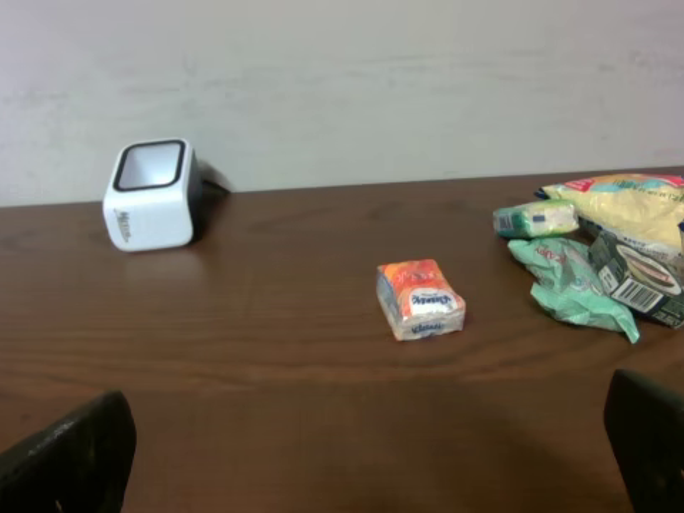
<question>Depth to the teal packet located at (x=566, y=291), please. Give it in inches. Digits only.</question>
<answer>14.2</answer>
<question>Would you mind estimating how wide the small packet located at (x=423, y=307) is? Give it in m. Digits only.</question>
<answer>0.061</answer>
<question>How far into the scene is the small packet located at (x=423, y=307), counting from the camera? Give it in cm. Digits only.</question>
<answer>34.9</answer>
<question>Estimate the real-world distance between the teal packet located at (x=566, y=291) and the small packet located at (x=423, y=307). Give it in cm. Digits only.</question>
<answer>11.4</answer>
